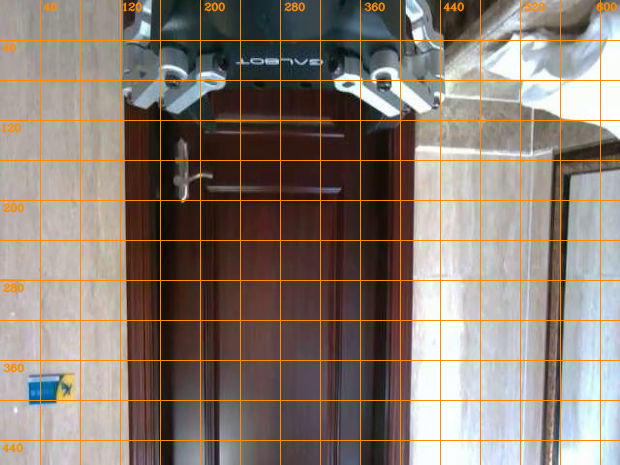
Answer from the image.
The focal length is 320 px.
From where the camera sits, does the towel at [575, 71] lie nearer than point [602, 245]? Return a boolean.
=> True
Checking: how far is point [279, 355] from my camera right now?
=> Its depth is about 99.0 centimetres.
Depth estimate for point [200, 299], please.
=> The depth is 96.0 centimetres.
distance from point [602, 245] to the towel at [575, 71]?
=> roughly 66.4 centimetres
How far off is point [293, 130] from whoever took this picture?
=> Roughly 97.0 centimetres from the viewpoint.
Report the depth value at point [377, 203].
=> The camera is 98.6 centimetres from point [377, 203].
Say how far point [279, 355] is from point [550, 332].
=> Somewhere around 75.4 centimetres.
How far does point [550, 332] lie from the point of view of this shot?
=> I'd say 82.9 centimetres.
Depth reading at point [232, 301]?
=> Depth: 97.3 centimetres.
